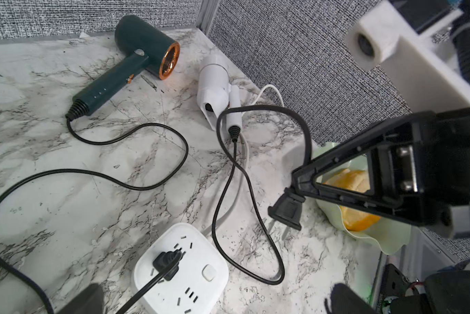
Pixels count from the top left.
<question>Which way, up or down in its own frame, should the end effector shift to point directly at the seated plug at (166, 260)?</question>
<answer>Down</answer>
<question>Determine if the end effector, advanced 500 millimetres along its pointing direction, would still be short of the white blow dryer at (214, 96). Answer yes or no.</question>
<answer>No</answer>
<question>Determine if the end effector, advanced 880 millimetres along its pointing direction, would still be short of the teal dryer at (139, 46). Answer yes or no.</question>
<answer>No</answer>
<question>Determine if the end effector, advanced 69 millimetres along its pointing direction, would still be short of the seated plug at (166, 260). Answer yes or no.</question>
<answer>Yes</answer>
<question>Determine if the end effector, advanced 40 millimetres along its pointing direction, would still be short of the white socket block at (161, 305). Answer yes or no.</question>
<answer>Yes</answer>
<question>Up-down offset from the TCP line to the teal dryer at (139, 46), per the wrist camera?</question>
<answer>Up by 76 millimetres</answer>
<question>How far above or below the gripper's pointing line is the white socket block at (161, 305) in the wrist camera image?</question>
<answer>Down by 143 millimetres</answer>
